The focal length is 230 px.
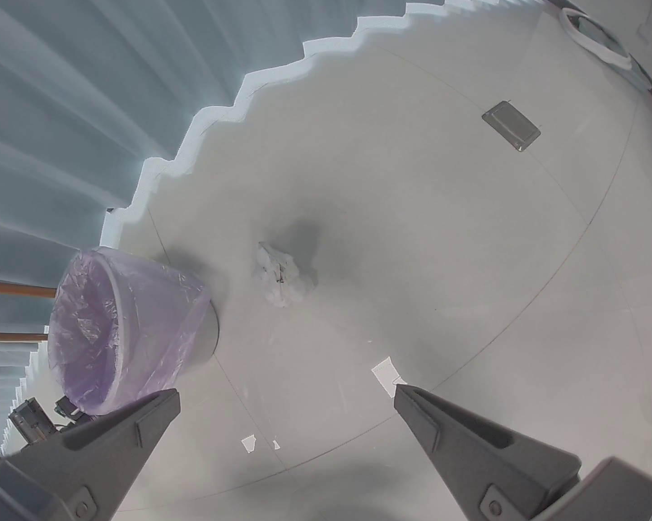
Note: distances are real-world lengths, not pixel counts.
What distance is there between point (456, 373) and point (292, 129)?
0.585 m

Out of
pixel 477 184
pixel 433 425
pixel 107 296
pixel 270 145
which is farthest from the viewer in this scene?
pixel 270 145

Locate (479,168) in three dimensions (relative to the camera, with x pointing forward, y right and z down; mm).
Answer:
(418, 310, -183)

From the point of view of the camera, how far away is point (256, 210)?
46.3 centimetres

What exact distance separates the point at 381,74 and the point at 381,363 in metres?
0.657

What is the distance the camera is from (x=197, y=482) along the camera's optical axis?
332 mm

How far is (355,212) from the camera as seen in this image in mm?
430

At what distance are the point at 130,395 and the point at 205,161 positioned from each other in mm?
544

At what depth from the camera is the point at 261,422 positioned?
1.172ft

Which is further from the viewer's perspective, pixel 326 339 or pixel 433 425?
pixel 326 339

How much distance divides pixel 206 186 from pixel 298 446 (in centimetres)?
59.2

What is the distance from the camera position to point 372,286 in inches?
15.50

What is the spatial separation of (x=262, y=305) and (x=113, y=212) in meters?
0.613

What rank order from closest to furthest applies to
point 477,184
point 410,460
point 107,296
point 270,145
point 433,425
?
point 433,425, point 107,296, point 410,460, point 477,184, point 270,145

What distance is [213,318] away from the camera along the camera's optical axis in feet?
1.353

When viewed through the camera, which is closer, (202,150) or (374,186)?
(374,186)

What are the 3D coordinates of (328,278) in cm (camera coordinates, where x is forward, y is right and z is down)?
(40.8, 0.5, 3.0)

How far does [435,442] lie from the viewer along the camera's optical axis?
66 mm

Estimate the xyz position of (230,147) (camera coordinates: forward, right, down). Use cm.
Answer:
(52.2, -22.7, -28.6)

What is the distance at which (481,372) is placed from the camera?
33.3 centimetres

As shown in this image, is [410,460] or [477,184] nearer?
[410,460]

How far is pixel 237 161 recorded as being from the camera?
1.661ft

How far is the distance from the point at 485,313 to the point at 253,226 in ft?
1.494
